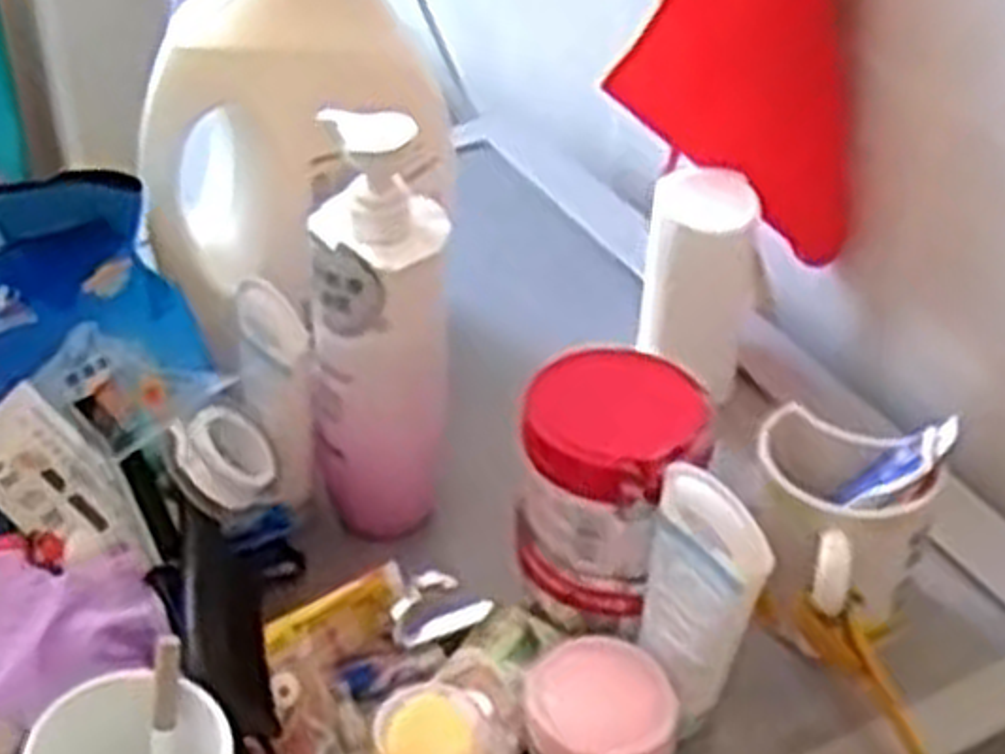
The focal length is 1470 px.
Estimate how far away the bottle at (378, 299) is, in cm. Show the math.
Opposite edges: (378, 112), (378, 538)
True size ≈ 21.4 cm
Size in the image = 538 − 112 = 426 px
Depth = focal length × true size / size in the image = 1470 × 21.4 / 426 = 73.8 cm
